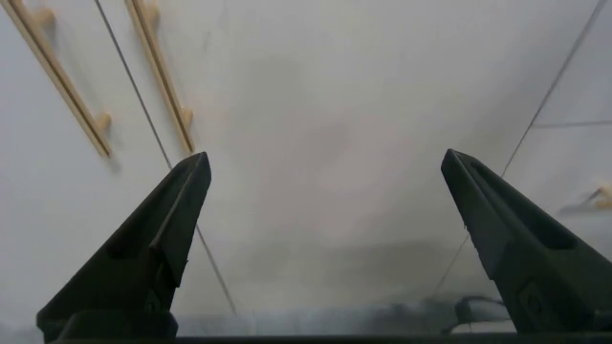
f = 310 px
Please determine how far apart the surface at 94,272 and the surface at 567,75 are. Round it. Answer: 15 inches
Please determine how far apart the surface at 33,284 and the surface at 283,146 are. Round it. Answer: 18 inches
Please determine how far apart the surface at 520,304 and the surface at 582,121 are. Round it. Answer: 13 inches
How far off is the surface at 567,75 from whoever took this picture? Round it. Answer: 11 inches.
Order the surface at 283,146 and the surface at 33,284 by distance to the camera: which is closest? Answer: the surface at 283,146
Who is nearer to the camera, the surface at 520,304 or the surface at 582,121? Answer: Looks like the surface at 520,304.
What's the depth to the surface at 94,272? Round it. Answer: Roughly 3 inches.
